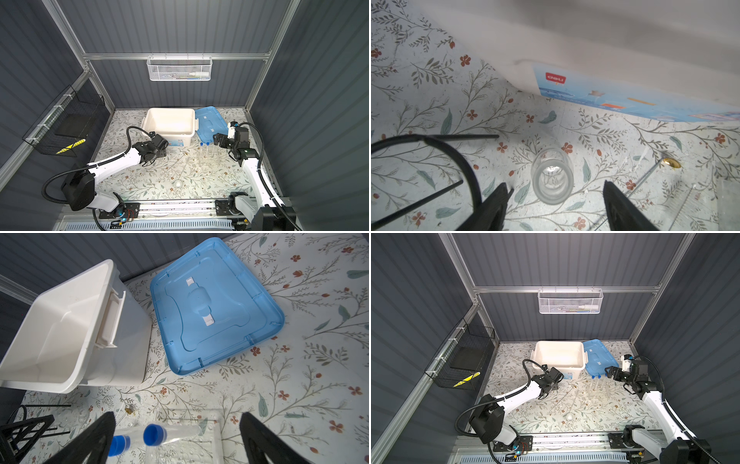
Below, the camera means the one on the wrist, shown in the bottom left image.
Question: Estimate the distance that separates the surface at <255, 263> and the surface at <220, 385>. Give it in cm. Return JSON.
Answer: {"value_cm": 28.3}

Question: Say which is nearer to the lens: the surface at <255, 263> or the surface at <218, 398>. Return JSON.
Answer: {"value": "surface at <218, 398>"}

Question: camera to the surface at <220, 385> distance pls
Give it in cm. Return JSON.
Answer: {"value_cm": 25.3}

